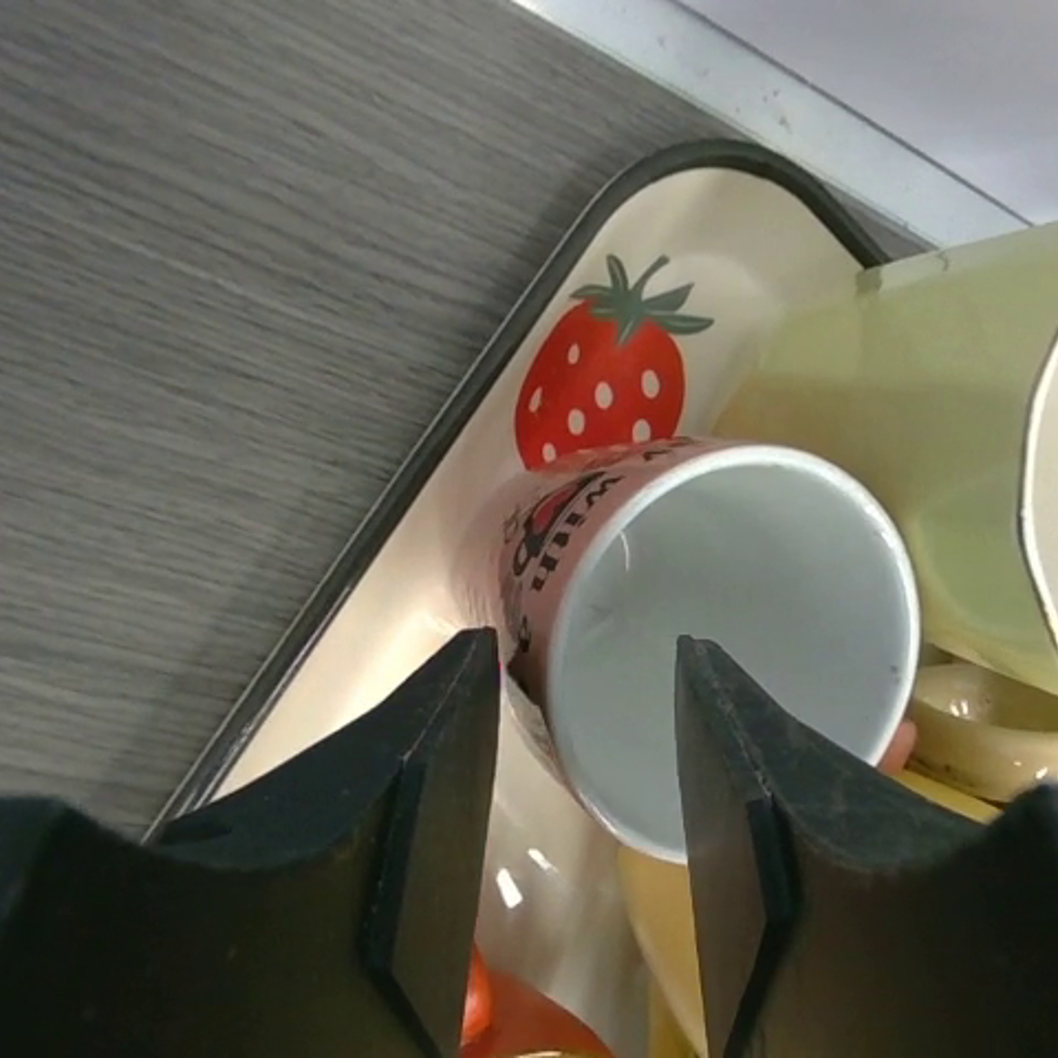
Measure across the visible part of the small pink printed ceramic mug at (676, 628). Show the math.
Actual size ≈ 6.6 cm
Endpoints: (516, 710), (892, 520)
Size in pixels = √((892 − 516)² + (710 − 520)²) = 421 px
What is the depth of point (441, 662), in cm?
12.5
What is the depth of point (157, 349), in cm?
19.1
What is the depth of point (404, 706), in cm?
10.6
